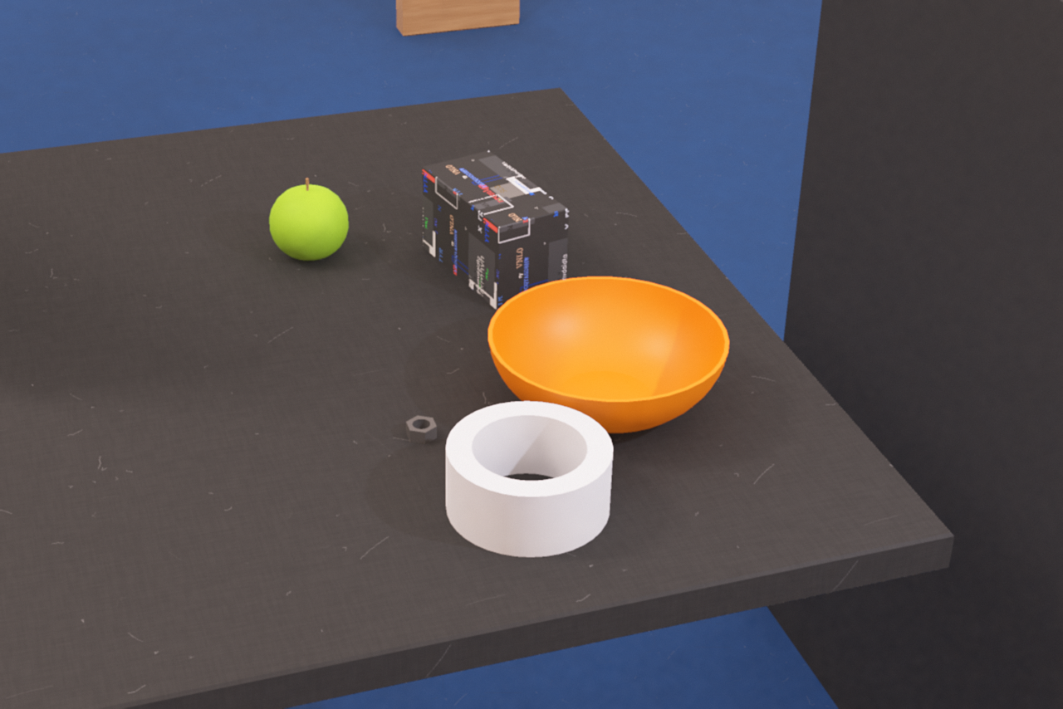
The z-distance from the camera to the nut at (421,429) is 1.3m.
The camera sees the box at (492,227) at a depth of 1.4m.
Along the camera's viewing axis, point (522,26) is 3.9m out.
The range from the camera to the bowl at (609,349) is 1.4m.
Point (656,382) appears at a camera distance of 1.3m.
